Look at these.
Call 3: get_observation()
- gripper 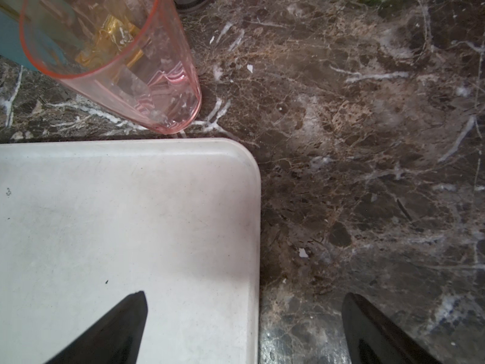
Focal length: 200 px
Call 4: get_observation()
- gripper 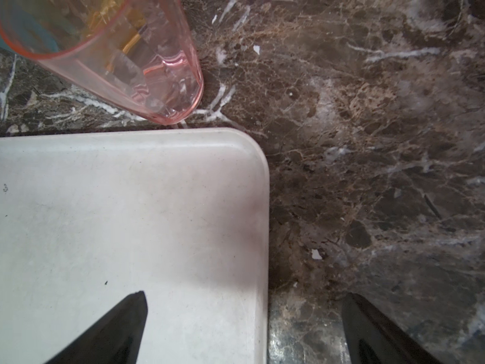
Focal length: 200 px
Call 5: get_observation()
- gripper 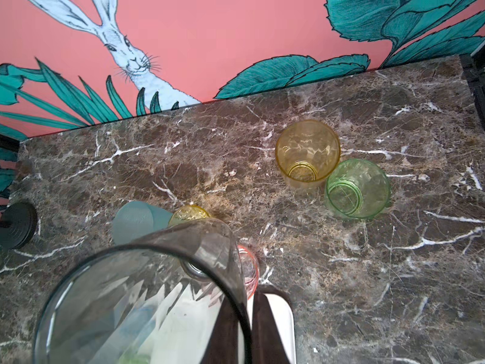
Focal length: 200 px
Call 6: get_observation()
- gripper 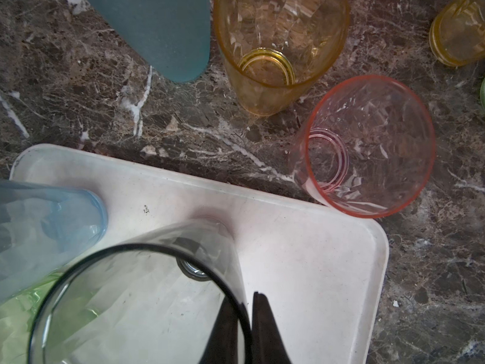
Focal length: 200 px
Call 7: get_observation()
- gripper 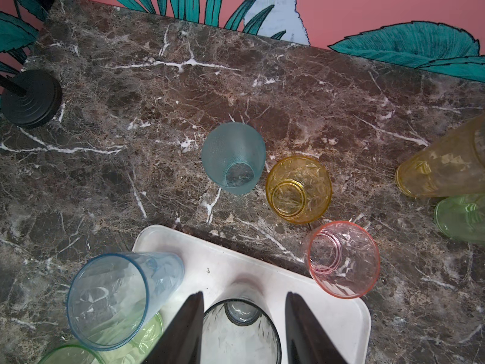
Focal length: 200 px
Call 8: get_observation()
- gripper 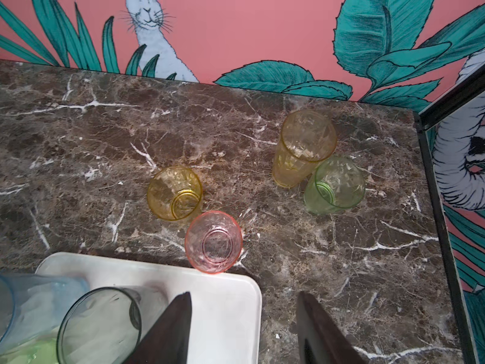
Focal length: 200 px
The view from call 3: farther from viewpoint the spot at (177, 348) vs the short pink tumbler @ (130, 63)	The spot at (177, 348)
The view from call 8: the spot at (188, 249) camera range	29.7 cm
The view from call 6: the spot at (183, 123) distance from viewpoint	21.6 cm
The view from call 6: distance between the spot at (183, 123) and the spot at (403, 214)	25.5 cm
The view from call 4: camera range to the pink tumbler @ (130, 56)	10.0 cm
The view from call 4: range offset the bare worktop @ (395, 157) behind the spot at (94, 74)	4.3 cm
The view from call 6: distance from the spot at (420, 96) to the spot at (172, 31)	25.5 cm
